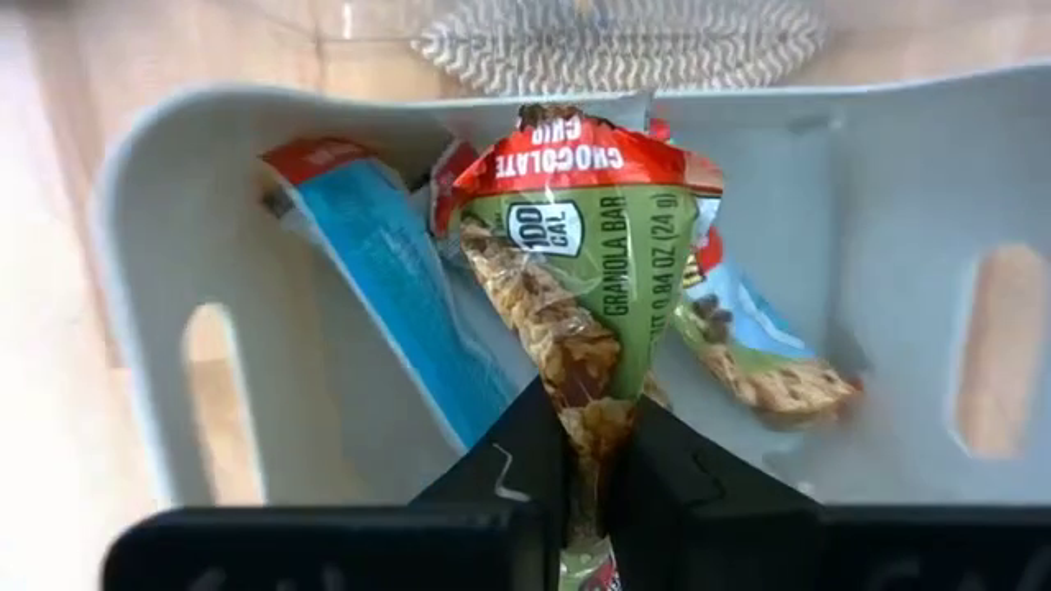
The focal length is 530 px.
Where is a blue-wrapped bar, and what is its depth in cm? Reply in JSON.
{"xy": [403, 288], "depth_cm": 13.2}
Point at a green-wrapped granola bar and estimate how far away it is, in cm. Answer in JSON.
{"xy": [573, 281], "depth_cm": 8.1}
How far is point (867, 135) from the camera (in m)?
0.159
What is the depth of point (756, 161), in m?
0.172
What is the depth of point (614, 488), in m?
0.080
